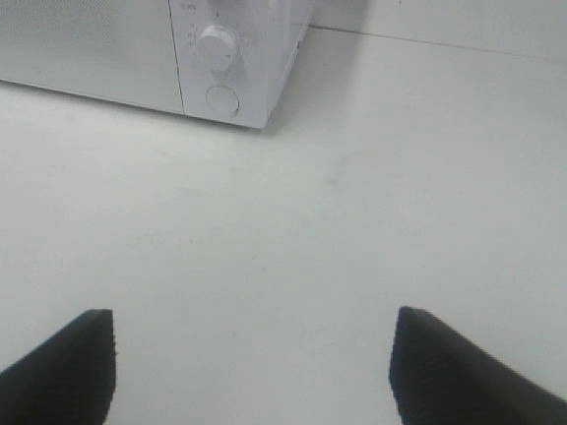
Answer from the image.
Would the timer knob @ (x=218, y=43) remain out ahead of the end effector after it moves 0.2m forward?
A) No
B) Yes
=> B
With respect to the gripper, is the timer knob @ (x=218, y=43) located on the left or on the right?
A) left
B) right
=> A
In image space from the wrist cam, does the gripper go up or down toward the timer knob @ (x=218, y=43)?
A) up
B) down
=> A
